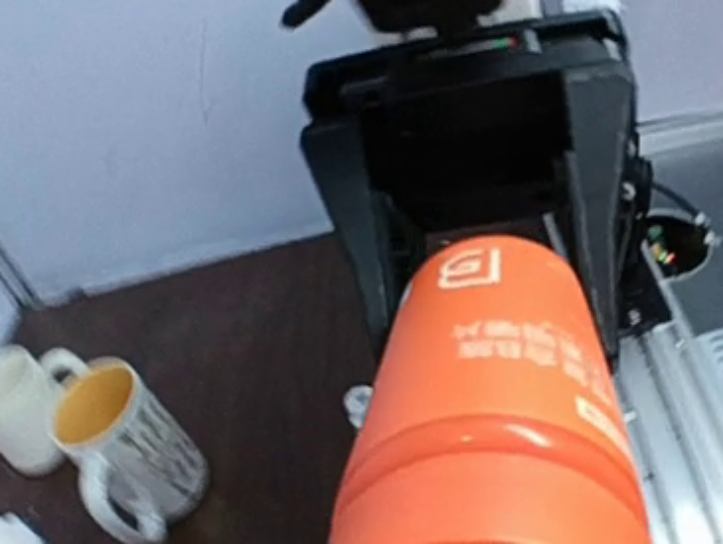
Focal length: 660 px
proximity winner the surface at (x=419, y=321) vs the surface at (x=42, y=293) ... surface at (x=419, y=321)
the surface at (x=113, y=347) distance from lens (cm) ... 73.5
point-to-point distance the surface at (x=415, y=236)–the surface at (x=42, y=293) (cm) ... 85.9
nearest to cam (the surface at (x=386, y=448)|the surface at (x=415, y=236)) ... surface at (x=386, y=448)
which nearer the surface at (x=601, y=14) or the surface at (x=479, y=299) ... surface at (x=479, y=299)
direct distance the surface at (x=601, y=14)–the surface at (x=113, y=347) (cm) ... 68.2
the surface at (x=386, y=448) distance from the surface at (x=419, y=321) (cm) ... 4.0
